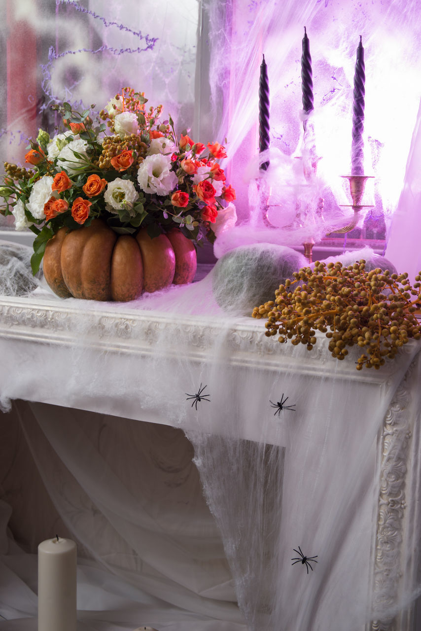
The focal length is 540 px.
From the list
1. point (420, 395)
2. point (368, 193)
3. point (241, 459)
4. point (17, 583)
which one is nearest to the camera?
point (420, 395)

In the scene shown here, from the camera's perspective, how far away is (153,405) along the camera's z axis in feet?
3.23

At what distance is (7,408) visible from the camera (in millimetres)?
1183

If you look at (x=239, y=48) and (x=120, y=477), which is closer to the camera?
(x=239, y=48)

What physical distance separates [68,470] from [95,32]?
1.21 m

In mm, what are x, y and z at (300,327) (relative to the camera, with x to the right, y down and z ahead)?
(125, 16, 751)

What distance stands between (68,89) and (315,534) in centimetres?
129

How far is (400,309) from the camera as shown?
2.44ft

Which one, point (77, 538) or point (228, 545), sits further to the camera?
point (77, 538)

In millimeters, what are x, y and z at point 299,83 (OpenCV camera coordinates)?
(197, -514, 1203)

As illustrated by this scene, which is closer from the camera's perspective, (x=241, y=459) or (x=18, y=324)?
(x=241, y=459)

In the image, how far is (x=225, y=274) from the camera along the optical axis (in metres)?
0.99

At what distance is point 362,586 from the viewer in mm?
829

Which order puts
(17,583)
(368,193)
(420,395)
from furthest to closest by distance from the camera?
(17,583), (368,193), (420,395)

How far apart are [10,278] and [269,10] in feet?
2.74

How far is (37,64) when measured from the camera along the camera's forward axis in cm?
155

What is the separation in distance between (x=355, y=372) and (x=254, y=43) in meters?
0.83

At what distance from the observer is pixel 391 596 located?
808 millimetres

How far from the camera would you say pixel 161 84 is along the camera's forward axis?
1374mm

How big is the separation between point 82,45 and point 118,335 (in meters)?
0.91

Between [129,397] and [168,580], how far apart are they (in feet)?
2.14

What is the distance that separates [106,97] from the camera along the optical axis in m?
1.45

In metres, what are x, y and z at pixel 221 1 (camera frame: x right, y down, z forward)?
(0.02, -0.73, 1.27)
